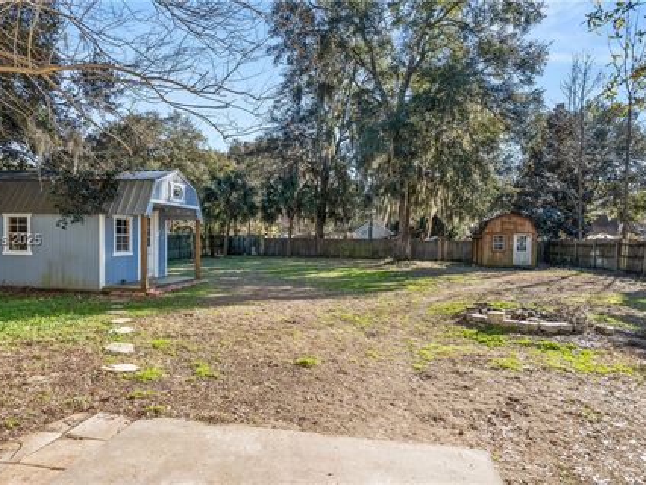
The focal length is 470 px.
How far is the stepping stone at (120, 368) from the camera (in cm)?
457.0
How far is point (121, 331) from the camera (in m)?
6.305
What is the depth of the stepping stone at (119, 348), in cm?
537.1
